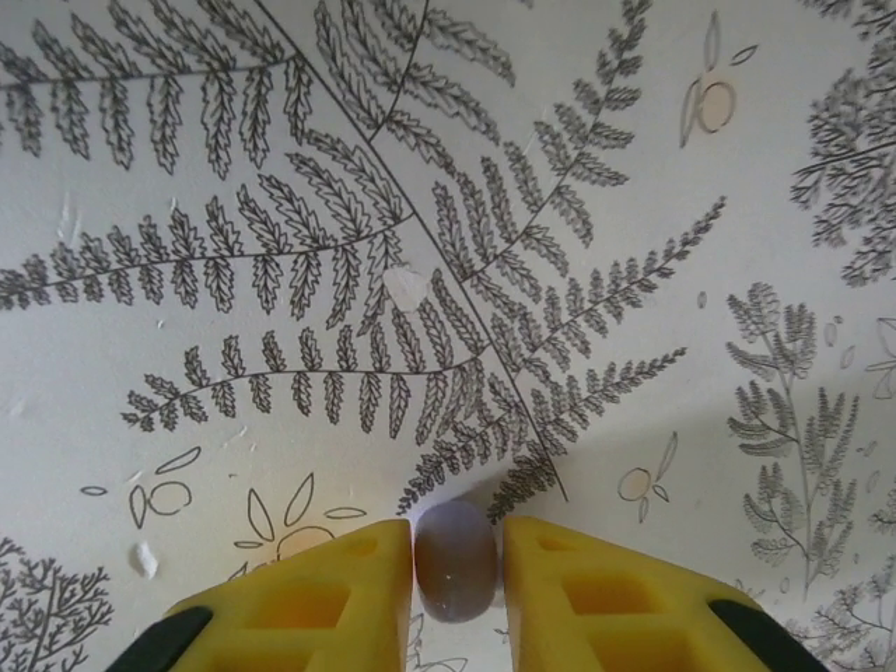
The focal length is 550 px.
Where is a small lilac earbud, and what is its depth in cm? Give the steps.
Pixel: (455, 559)
Edges: (456, 499), (456, 622)
Size in pixels = 622 - 499 = 123 px
True size ≈ 2.1 cm
Distance from the camera = focal length · true size / size in pixels = 550 · 2.1 / 123 = 9.4 cm
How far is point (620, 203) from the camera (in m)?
0.089
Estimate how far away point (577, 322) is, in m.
0.094
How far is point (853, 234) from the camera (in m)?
0.109
